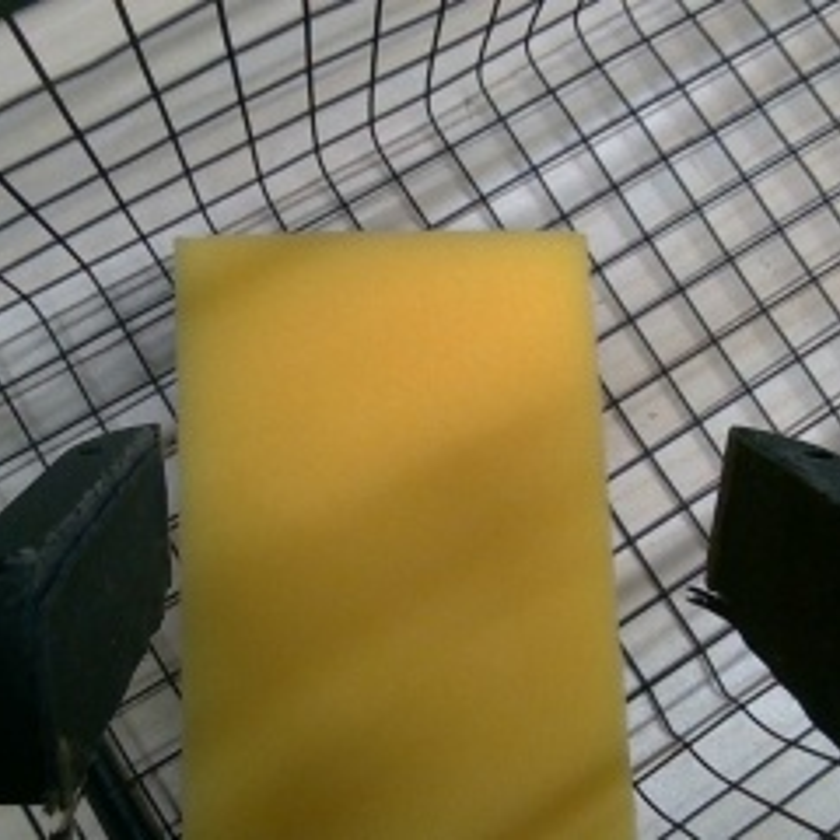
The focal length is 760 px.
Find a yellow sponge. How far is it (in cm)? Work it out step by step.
Pixel: (404, 659)
Edges: (185, 541), (608, 534)
Size in the image = √((608 − 185)² + (541 − 534)²) = 423 px
Physical size ≈ 6.6 cm
Distance = focal length × physical size ÷ size in the image = 760 × 6.6 ÷ 423 = 11.9 cm
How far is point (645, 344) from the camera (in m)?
0.159
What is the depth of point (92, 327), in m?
0.151
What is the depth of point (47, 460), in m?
0.148
